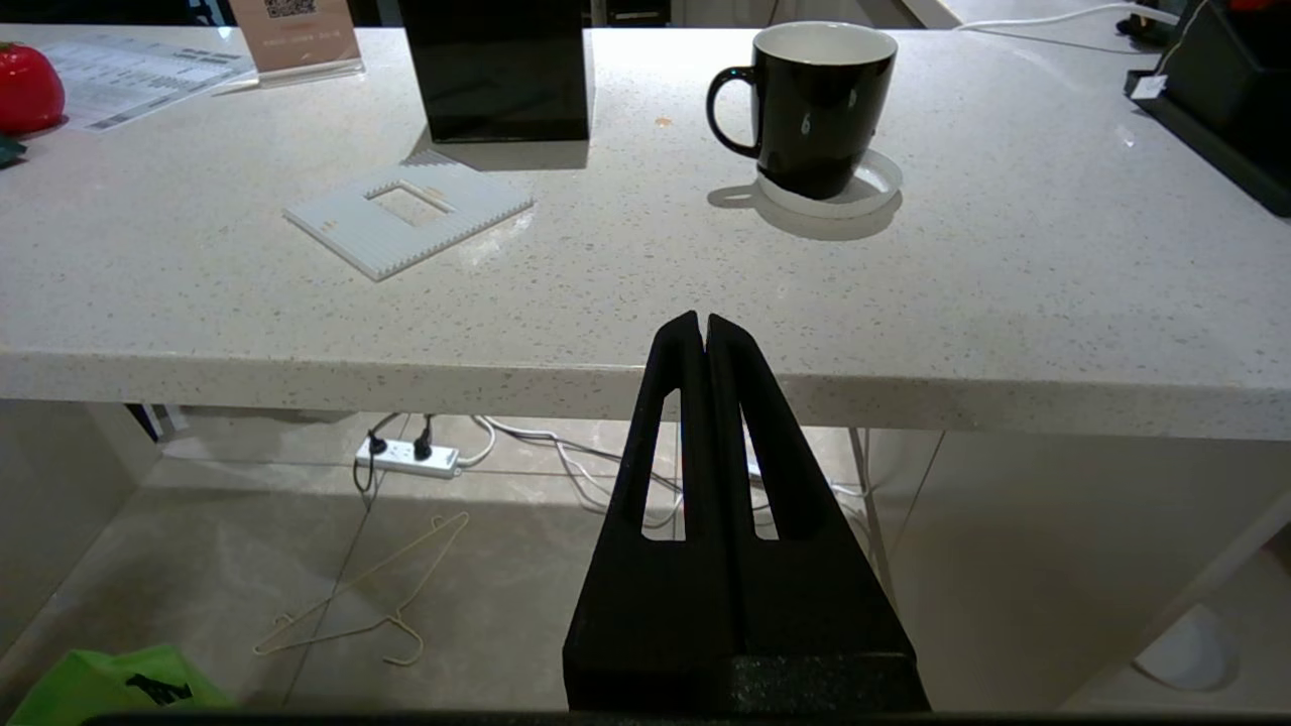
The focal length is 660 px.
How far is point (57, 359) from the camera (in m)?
0.36
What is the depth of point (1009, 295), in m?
0.39
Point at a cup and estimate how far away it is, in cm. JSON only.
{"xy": [818, 107], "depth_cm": 41.7}
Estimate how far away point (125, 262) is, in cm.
42.3
